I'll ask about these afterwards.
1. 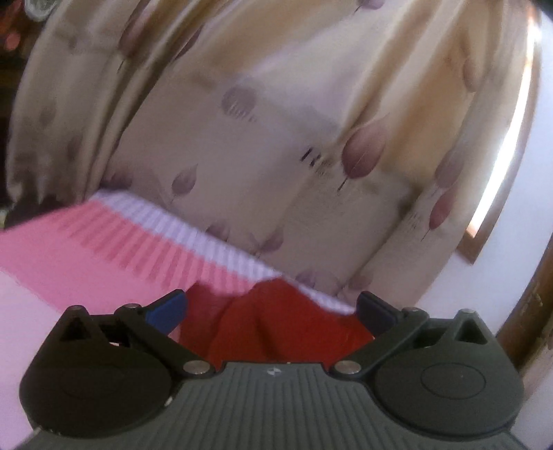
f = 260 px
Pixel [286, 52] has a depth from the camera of 48.1 cm.
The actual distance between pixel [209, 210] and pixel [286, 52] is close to 41.5 cm.
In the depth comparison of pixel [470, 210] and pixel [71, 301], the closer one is pixel [71, 301].
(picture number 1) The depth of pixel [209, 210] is 60.6 cm.
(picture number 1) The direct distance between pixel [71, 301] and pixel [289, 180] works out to 47.5 cm.
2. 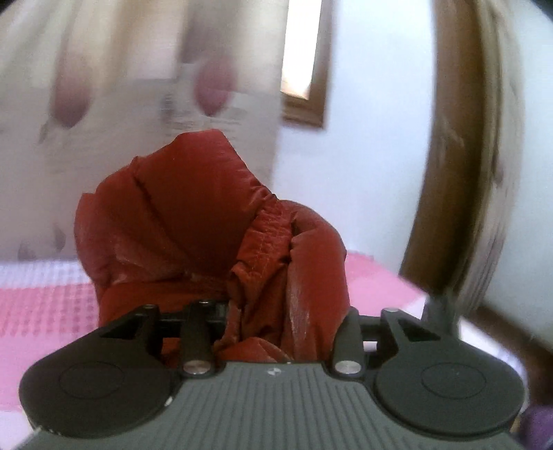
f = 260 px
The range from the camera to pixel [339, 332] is 7.6 cm.
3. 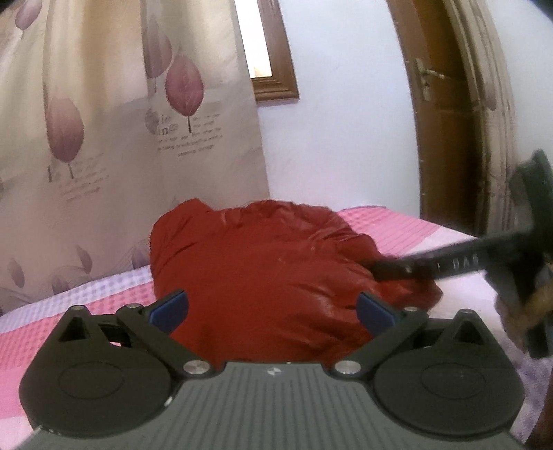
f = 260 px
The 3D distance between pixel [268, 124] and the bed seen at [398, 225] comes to 41.6 cm.
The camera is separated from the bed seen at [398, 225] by 61.7 cm.
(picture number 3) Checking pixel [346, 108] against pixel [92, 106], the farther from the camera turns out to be pixel [346, 108].
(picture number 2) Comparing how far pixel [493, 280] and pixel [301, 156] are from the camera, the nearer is pixel [301, 156].
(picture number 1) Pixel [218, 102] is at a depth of 51.5 cm.
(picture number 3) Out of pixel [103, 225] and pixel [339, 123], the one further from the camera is pixel [339, 123].
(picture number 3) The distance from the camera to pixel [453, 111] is 87.8 cm.
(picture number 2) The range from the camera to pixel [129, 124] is 37.6 cm.
